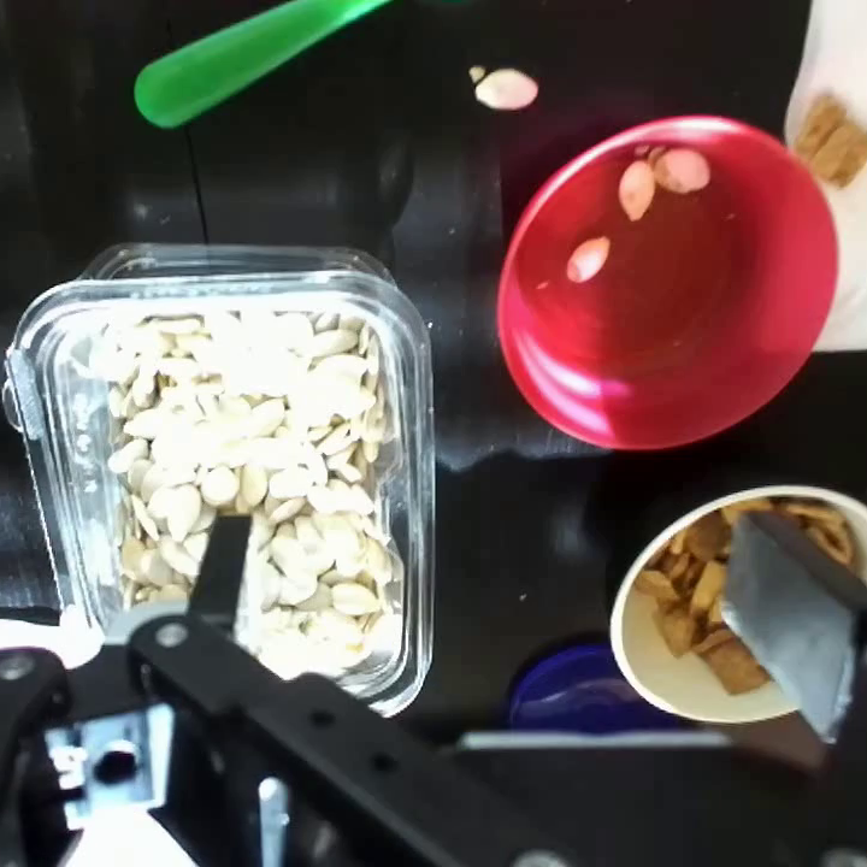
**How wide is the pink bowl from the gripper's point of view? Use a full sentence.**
The estimated width of the pink bowl is 4.8 inches.

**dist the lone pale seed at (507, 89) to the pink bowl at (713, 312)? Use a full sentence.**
The Euclidean distance from the lone pale seed to the pink bowl measures 4.9 inches.

